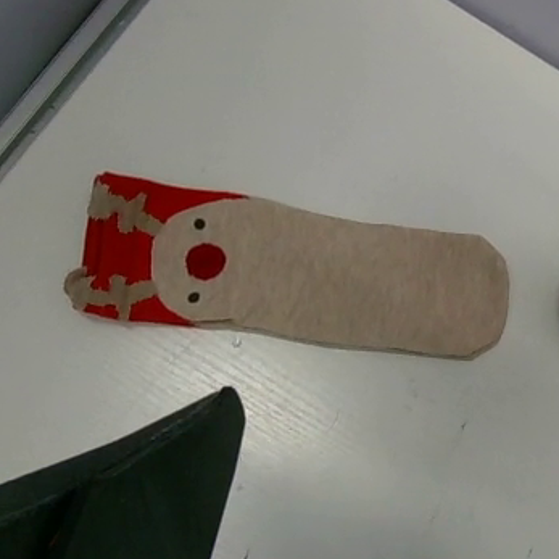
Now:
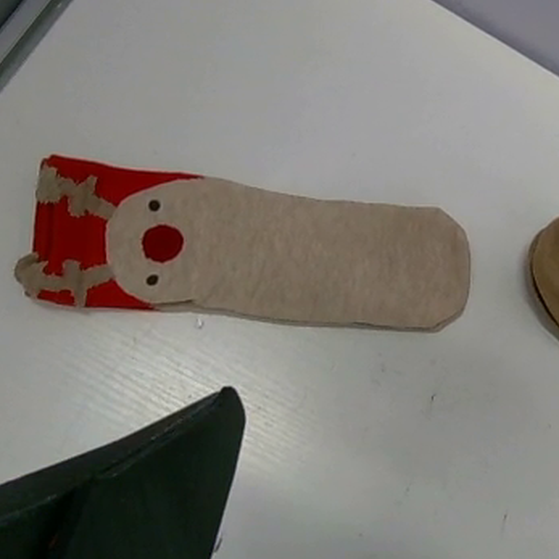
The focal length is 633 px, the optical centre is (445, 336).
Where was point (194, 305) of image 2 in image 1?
[232, 323]
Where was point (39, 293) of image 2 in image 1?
[85, 307]
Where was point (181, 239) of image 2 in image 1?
[223, 258]
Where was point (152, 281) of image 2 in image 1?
[193, 298]
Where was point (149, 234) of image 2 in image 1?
[193, 252]
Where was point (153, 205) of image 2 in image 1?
[199, 223]
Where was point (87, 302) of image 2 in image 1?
[131, 316]
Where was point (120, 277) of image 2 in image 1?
[163, 294]
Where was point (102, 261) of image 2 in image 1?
[147, 277]
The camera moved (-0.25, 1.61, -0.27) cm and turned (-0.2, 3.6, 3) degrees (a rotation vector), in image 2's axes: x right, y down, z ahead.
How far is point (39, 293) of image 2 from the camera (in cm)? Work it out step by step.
Same point in image 1: (85, 307)
Lens distortion: too large to triangulate
Depth by eye ≈ 32.1 cm
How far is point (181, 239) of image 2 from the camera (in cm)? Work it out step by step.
Same point in image 1: (223, 258)
Lens distortion: small
Without the rotation = (223, 258) rotated by (0.2, -3.6, -3) degrees = (173, 267)
Shift in y = 267 - 239 = 28 px
Pixels from centre = 267 - 336 = -69 px
Depth = (focal length * move down - pixels from centre * move ahead) / shift = (633 * 1.61 - (-69) * (-0.27)) / 28 = (1019.13 - 18.63) / 28 = 1000.5 / 28 = 35.7 cm
